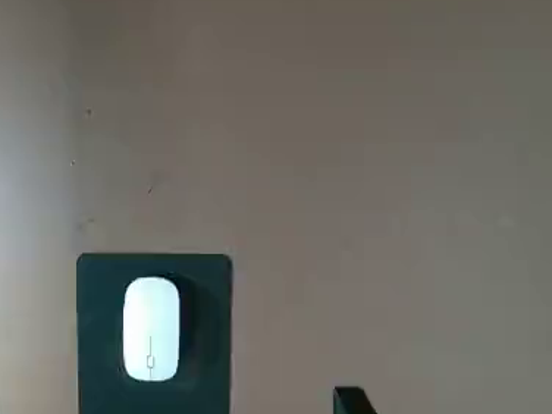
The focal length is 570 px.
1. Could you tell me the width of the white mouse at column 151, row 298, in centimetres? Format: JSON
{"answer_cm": 5.7}
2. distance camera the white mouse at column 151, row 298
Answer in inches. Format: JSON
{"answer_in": 22.5}
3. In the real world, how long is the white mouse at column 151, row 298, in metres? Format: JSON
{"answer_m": 0.107}
